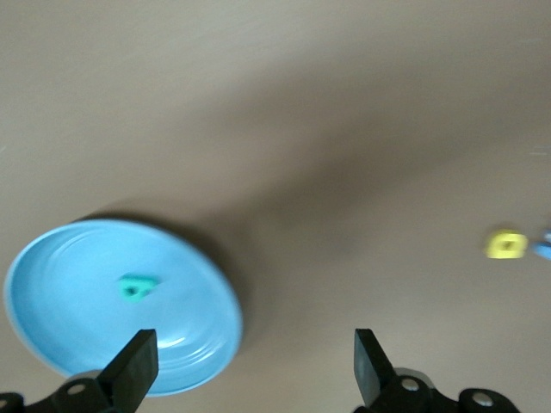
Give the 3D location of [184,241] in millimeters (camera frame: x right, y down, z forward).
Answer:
(-79, 26, 283)

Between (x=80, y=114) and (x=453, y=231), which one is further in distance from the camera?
(x=453, y=231)

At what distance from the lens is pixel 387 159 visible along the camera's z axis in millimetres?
255

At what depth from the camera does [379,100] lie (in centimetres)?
23.7

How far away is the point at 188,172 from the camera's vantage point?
0.259 meters

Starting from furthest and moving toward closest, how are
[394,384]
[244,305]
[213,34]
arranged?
1. [244,305]
2. [213,34]
3. [394,384]

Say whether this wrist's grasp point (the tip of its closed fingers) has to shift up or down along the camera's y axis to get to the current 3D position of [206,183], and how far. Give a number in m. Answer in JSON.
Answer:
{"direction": "up", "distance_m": 0.083}

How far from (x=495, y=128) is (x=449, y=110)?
0.039m

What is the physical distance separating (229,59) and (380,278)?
22.0 cm

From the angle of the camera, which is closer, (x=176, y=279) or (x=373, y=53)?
(x=373, y=53)

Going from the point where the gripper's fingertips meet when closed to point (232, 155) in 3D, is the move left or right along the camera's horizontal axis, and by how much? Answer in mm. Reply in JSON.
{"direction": "left", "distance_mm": 25}

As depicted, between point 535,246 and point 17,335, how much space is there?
1.627 feet

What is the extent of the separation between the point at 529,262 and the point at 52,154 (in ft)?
1.341

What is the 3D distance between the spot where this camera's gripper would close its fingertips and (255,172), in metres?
0.132

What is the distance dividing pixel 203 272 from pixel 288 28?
7.80 inches

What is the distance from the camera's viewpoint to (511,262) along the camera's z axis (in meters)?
0.296

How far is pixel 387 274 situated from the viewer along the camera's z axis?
0.300m

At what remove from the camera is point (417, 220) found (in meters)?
0.277

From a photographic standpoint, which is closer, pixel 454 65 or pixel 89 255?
pixel 454 65

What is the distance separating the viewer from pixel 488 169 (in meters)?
0.259

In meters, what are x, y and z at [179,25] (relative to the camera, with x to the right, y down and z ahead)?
(-0.064, -0.121, 0.216)

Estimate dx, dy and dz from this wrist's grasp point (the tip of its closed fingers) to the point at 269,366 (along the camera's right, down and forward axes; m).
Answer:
(0.001, 0.102, 0.186)

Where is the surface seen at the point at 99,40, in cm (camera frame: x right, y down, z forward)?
(-11.9, -11.3, 22.0)

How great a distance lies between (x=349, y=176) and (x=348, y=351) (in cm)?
19.0

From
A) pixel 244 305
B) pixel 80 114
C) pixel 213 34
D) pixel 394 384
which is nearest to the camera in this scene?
pixel 394 384

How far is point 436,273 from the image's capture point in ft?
0.985

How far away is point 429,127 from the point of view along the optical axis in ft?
0.804
